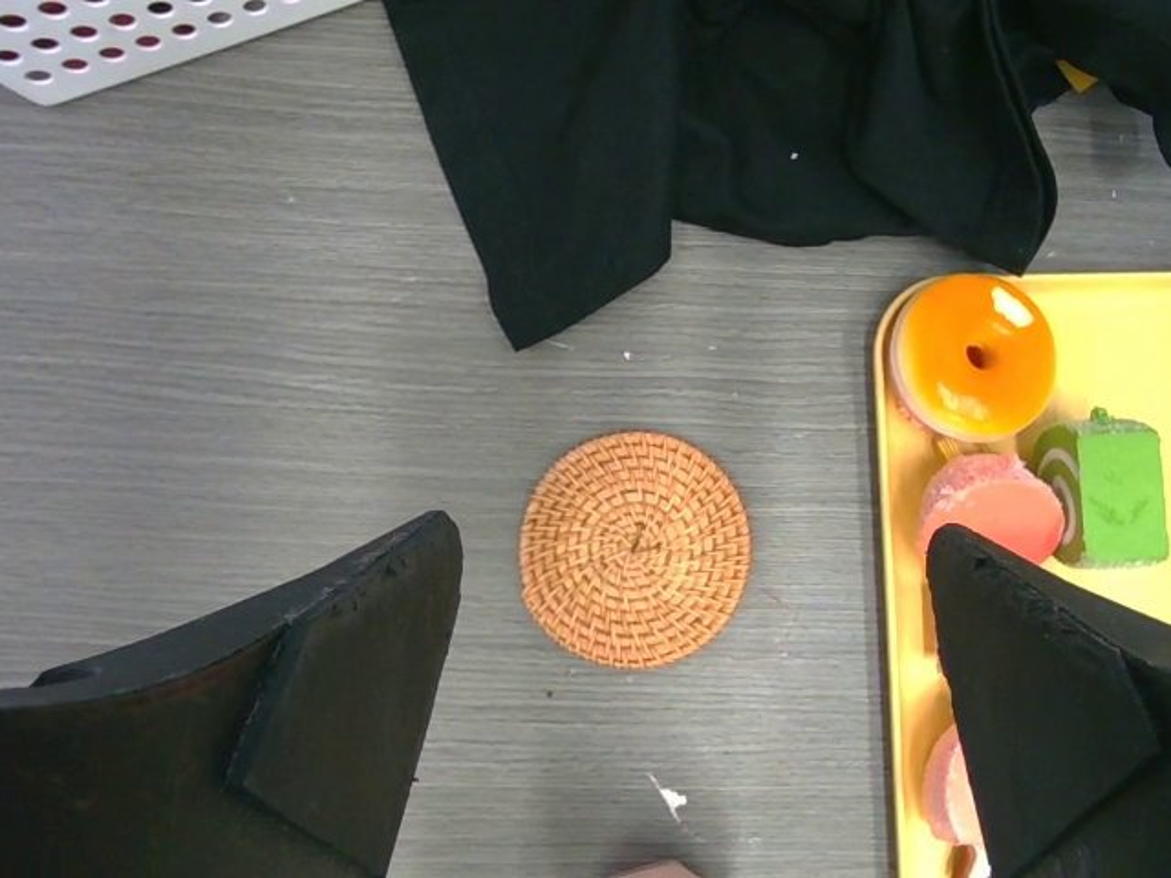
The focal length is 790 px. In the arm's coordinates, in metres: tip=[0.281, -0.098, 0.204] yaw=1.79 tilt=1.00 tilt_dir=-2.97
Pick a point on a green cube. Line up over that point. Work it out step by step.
Green cube: pixel (1098, 456)
Where the gripper would land: (660, 541)
Offset right in the picture ≈ 0.164 m
Offset up in the picture ≈ 0.031 m
Picture right, in the arm's axes = (cos(yaw), sin(yaw)) = (cos(1.79), sin(1.79)) = (-0.217, 0.976)
Picture up, in the arm's axes = (-sin(yaw), cos(yaw)) = (-0.976, -0.217)
Move = offset right · picture right + offset up · picture up = 0.164 · (-0.217, 0.976) + 0.031 · (-0.976, -0.217) = (-0.066, 0.153) m
New position = tip + move = (0.281, -0.098) + (-0.066, 0.153) = (0.215, 0.055) m
Length of the move = √((-0.066)² + 0.153²) = 0.167 m
Lined up before the move (within 0.02 m)? 0.167 ≥ 0.02, so no
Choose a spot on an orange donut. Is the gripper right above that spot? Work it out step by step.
Orange donut: pixel (974, 355)
Where the gripper would land: (660, 541)
Offset right in the picture ≈ 0.129 m
Offset up in the picture ≈ 0.076 m
Picture right, in the arm's axes = (cos(yaw), sin(yaw)) = (cos(1.79), sin(1.79)) = (-0.217, 0.976)
Picture up, in the arm's axes = (-sin(yaw), cos(yaw)) = (-0.976, -0.217)
Move = offset right · picture right + offset up · picture up = 0.129 · (-0.217, 0.976) + 0.076 · (-0.976, -0.217) = (-0.102, 0.109) m
New position = tip + move = (0.281, -0.098) + (-0.102, 0.109) = (0.179, 0.011) m
Length of the move = √((-0.102)² + 0.109²) = 0.149 m
Lined up (within 0.02 m)? 0.149 ≥ 0.02, so no
